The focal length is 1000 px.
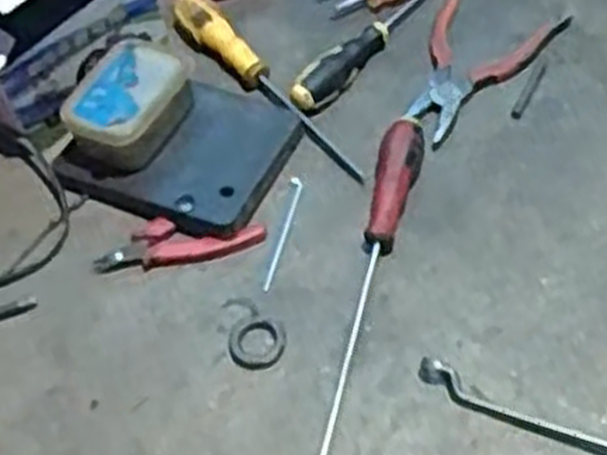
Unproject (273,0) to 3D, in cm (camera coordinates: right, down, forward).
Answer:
(-2.8, -21.5, 95.0)

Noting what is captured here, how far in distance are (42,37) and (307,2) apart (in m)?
0.261

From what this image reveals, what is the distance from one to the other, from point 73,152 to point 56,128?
2.07 inches

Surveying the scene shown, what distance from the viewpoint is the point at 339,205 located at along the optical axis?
2.633ft

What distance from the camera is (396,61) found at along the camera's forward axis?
877mm

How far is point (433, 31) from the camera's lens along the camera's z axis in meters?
0.894

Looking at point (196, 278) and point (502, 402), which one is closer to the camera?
point (502, 402)

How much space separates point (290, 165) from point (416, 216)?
0.118m

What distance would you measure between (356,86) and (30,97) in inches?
10.53

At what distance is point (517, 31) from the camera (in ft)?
2.944

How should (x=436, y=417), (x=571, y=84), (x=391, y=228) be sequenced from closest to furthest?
(x=436, y=417) → (x=391, y=228) → (x=571, y=84)

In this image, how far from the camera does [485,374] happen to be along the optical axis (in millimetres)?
718

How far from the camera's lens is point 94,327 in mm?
766

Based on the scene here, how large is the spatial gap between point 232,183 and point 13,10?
8.12 inches

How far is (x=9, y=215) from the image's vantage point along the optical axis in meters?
0.828

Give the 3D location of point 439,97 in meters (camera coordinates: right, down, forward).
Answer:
(0.116, -0.112, 0.851)

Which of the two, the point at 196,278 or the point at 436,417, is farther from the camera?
the point at 196,278

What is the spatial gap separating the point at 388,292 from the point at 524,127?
0.203 meters

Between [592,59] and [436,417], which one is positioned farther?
[592,59]

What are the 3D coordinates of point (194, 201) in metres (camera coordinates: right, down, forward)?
(-0.083, -0.020, 0.787)

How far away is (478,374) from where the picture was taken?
28.31 inches

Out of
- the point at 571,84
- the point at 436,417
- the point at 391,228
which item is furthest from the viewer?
the point at 571,84

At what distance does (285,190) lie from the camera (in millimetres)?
819
